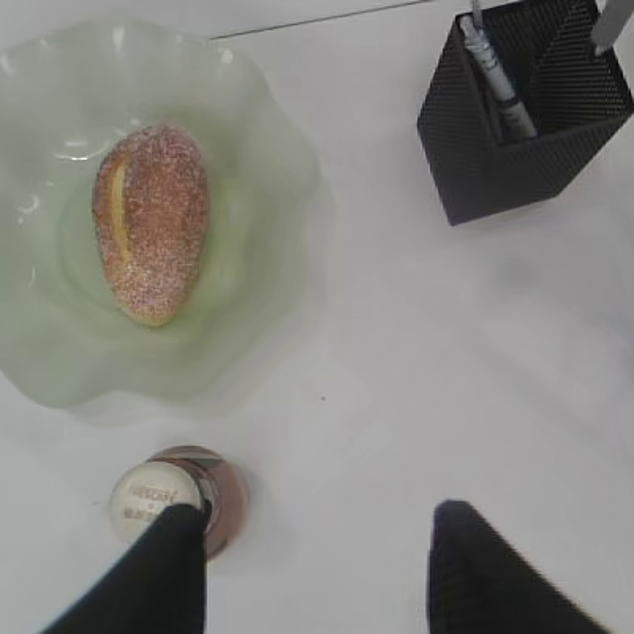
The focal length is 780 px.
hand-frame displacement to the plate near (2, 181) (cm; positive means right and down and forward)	(-17.9, -0.4, 35.7)
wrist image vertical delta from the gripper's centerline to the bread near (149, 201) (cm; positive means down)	-0.1
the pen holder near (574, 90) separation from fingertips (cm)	38.3
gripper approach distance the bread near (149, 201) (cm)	30.8
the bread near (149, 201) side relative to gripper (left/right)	left
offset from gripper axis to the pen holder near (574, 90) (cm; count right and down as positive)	(14.4, -5.3)
